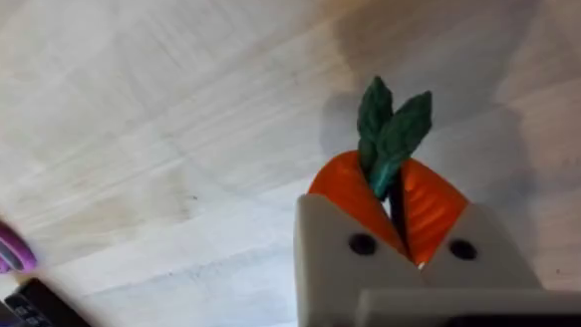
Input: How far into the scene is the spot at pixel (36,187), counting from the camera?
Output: 30.5 cm.
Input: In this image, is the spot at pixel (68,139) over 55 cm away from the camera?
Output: No.
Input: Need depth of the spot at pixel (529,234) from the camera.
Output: 23.1 cm.
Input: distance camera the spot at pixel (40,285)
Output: 36.6 cm.
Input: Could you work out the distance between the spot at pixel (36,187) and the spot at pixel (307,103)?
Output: 25.0 cm.
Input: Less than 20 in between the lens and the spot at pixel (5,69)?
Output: Yes.
